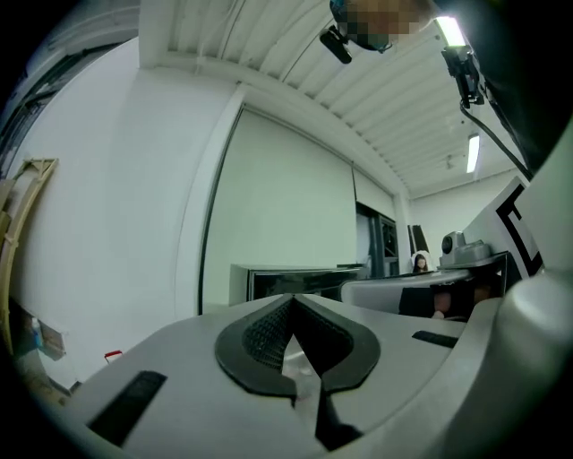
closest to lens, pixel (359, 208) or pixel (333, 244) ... pixel (333, 244)
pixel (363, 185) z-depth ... 7 ft
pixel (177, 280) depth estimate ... 2 ft
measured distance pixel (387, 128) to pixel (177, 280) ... 10 ft
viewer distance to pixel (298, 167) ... 5 ft
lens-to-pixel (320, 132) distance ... 5 ft
